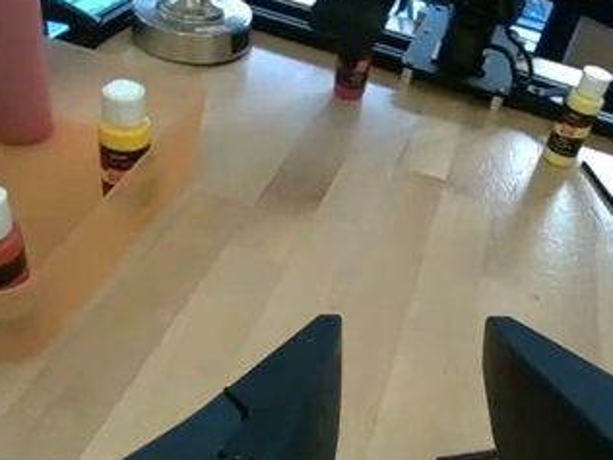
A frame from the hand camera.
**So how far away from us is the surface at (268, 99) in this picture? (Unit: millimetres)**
~639 mm

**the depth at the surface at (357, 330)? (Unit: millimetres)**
~421 mm

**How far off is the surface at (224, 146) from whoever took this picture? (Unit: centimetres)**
~56.3 cm

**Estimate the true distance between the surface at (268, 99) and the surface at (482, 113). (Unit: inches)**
~9.4 in

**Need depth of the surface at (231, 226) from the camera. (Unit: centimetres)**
~48.4 cm

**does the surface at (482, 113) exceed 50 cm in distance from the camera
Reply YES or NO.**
YES

